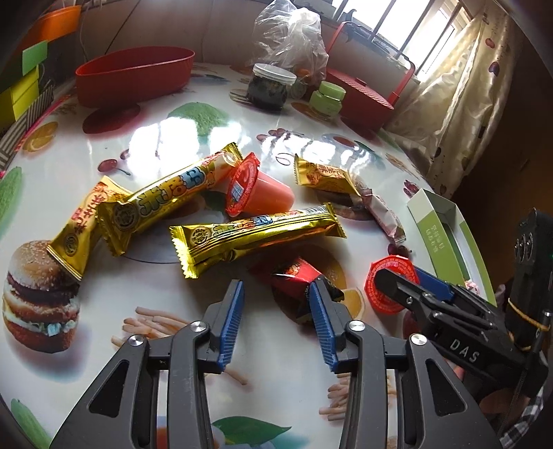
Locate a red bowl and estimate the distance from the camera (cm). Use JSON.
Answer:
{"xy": [135, 79], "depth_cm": 17.5}

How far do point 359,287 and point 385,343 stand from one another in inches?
3.85

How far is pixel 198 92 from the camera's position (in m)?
0.26

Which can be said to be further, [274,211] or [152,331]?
[274,211]

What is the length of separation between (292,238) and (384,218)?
123mm

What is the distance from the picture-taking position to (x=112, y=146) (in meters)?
0.16

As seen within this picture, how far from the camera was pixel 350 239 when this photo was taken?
0.621 ft

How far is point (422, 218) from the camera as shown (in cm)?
24.0

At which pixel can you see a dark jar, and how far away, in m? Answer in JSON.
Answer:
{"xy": [271, 86], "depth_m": 0.267}

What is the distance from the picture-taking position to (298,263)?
0.460 feet

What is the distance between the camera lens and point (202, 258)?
11.7 centimetres

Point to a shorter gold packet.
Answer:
[80, 225]

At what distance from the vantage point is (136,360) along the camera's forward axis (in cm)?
5.4

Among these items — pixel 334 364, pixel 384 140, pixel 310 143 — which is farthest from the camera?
pixel 384 140

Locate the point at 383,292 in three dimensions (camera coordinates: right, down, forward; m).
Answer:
(0.084, 0.047, 0.144)

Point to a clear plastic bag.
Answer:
(290, 38)

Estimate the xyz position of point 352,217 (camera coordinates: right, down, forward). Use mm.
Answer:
(80, -15, 207)

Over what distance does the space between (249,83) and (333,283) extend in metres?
0.31

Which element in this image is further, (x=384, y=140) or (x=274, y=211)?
(x=384, y=140)

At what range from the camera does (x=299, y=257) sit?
0.15m

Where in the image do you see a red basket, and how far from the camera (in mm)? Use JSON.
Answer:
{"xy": [359, 97], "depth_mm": 356}

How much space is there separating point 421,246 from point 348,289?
152 millimetres

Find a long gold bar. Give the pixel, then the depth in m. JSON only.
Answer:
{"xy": [256, 238], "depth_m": 0.129}
